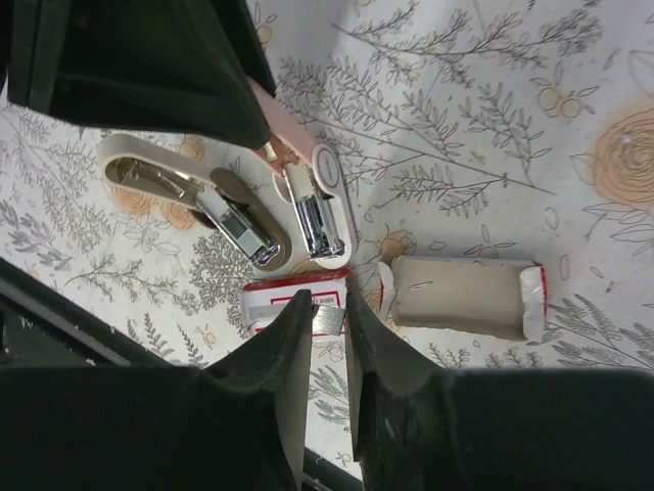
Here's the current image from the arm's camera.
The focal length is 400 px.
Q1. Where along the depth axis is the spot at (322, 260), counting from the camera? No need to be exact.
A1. 9in, roughly.

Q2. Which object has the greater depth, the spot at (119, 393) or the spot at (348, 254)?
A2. The spot at (348, 254) is further.

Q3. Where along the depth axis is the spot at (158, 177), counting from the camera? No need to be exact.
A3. Depth: 8in.

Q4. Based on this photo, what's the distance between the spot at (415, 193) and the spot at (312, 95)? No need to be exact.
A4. About 3in apart.

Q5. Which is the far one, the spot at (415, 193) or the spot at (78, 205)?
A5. the spot at (78, 205)

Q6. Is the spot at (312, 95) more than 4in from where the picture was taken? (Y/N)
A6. Y.

